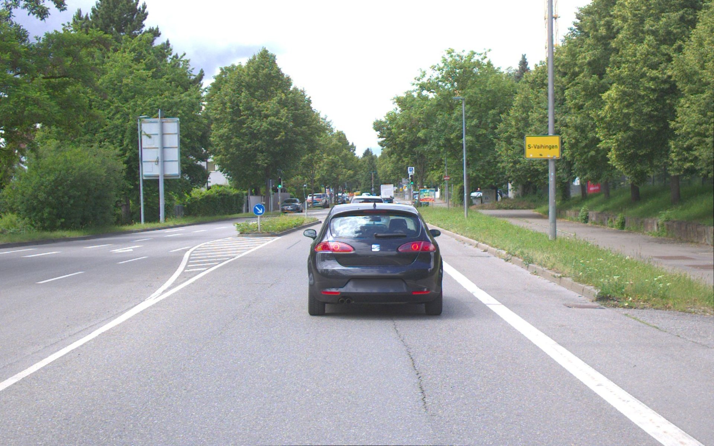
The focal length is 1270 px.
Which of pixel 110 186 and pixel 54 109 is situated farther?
pixel 110 186

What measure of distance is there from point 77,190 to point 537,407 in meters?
45.3

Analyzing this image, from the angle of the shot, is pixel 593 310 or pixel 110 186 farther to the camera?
pixel 110 186

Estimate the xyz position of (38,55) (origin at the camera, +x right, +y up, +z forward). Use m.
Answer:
(-11.28, 5.78, 45.49)

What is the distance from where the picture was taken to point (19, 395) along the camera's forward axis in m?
9.89

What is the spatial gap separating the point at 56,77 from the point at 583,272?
29.7 metres

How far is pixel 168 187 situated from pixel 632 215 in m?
32.1

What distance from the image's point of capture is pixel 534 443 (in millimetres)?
7956

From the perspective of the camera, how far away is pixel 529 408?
9.25 m

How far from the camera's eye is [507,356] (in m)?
12.4

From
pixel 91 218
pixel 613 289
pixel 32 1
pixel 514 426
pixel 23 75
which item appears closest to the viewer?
pixel 514 426

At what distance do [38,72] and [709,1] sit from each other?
946 inches

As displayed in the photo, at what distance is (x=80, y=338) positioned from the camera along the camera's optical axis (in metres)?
13.9

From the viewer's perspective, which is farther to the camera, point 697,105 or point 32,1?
point 32,1

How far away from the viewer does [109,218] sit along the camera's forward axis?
55963 mm

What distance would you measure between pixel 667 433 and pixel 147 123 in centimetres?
6959

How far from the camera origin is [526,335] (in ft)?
47.1

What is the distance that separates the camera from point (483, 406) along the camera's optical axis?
942 cm

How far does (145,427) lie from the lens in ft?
28.3

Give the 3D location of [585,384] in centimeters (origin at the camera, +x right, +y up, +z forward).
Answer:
(193, -137, 1063)

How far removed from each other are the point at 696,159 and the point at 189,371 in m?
33.5

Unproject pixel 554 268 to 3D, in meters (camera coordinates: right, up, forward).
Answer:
(3.79, -0.94, 24.14)

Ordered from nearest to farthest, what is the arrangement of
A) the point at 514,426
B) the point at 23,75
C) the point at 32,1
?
the point at 514,426 → the point at 23,75 → the point at 32,1
